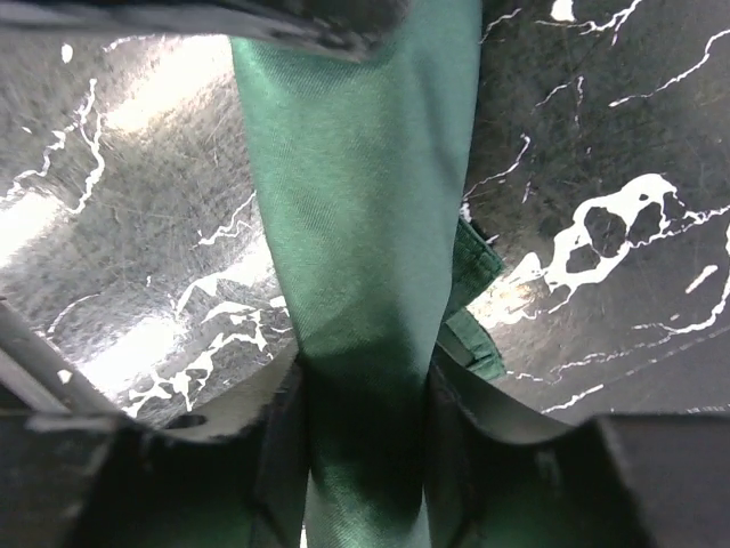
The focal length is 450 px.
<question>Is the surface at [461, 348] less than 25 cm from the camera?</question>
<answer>yes</answer>
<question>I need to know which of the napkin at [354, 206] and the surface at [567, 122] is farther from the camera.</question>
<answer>Of the napkin at [354, 206] and the surface at [567, 122], the more distant from the viewpoint is the surface at [567, 122].</answer>
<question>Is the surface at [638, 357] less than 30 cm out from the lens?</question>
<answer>yes</answer>
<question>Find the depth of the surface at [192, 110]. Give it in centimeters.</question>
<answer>The distance between the camera and the surface at [192, 110] comes out to 12.6 cm.</answer>
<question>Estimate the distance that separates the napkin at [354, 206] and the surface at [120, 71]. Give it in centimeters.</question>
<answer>The actual distance between the napkin at [354, 206] and the surface at [120, 71] is close to 8.2 cm.</answer>
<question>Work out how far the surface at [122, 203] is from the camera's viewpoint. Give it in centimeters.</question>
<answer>In camera coordinates, the surface at [122, 203] has a depth of 13.9 cm.</answer>
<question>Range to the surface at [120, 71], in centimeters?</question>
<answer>The surface at [120, 71] lies at roughly 12.3 cm from the camera.</answer>
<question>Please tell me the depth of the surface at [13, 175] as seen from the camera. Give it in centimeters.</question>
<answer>The scene depth at the surface at [13, 175] is 13.7 cm.</answer>
